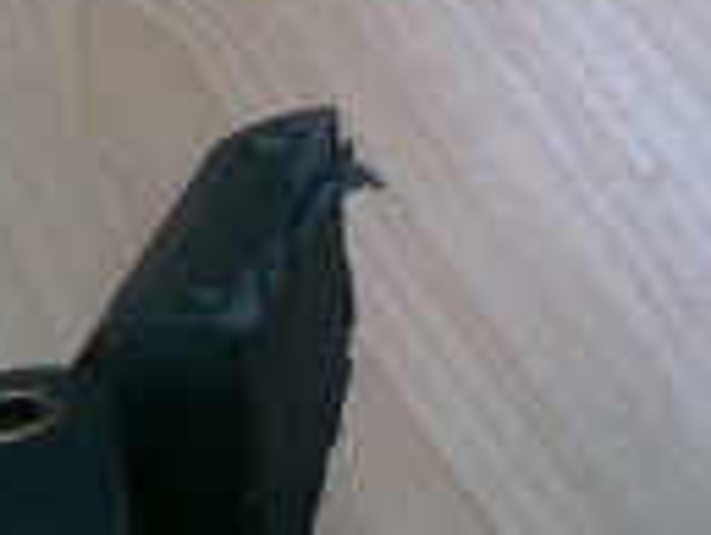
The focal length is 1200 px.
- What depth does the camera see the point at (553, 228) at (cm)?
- It's about 18.2cm away.
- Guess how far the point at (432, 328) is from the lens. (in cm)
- Close to 18.1cm.
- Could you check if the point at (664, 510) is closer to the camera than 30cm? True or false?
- true
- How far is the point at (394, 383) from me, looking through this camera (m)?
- Approximately 0.180m.
